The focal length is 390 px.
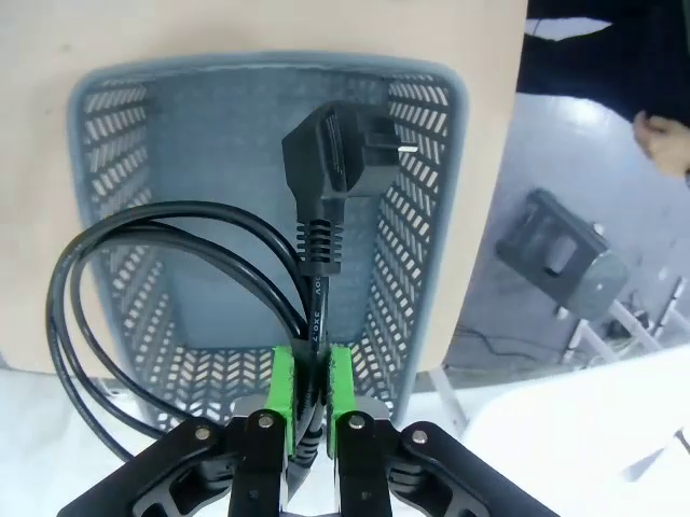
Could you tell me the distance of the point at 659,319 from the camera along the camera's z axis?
1985mm

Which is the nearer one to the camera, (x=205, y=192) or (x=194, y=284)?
(x=205, y=192)

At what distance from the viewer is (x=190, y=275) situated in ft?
1.173

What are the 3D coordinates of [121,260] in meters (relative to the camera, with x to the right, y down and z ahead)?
(-0.157, -0.004, 0.245)

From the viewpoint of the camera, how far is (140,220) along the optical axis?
0.473ft

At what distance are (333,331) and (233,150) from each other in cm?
21.7

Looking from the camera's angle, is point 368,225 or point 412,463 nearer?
point 412,463

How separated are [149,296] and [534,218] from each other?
4.591 feet

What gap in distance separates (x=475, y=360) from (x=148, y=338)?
1.703 meters

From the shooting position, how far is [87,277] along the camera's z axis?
34.1cm

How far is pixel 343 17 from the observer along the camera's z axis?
271 mm

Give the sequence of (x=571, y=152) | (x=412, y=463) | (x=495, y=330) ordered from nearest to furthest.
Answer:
(x=412, y=463)
(x=571, y=152)
(x=495, y=330)

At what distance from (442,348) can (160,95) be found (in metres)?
0.411

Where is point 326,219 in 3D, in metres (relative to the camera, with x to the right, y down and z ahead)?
(-0.006, -0.016, 0.133)

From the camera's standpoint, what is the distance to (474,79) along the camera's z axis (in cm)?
31.1

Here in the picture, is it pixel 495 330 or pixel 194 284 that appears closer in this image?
pixel 194 284

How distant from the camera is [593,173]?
137.3 centimetres

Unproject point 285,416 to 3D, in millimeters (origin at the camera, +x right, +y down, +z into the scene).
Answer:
(-18, 44, 109)

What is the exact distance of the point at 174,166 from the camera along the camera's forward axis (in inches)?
12.01

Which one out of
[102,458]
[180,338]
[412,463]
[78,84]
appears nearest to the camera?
[412,463]

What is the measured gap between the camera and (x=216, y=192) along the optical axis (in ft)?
1.061

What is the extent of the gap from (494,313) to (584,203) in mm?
630

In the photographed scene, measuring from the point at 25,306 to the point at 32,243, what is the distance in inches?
3.48
